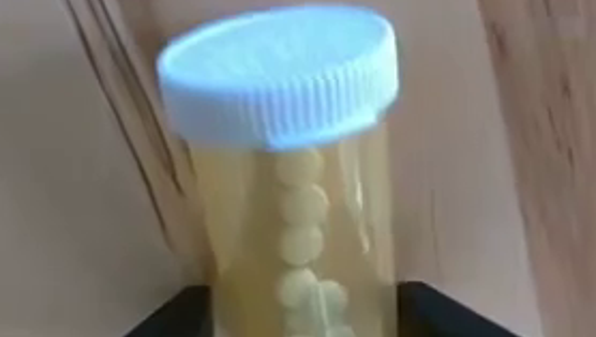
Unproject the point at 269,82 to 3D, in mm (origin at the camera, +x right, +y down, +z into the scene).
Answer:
(-3, -9, 77)

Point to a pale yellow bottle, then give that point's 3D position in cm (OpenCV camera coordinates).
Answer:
(290, 235), at (-0.1, 0.9, 8.9)

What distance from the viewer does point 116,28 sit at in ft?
0.29

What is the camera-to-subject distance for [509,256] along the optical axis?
112 mm

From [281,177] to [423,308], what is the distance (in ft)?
0.09

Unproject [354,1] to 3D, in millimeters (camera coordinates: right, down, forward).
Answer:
(7, -22, 91)

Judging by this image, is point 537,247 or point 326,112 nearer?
point 326,112

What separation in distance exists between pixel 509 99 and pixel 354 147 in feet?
0.09

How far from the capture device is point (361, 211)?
0.303 ft

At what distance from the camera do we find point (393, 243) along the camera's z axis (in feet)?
0.35

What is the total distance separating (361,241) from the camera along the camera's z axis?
0.09 meters

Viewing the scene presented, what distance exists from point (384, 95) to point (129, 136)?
0.117ft

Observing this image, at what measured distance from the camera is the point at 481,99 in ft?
0.33

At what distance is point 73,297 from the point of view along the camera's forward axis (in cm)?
10.5

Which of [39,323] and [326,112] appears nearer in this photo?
[326,112]

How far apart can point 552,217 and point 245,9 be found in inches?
2.26

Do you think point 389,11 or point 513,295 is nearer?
point 389,11

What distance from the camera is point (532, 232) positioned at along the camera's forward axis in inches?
4.36
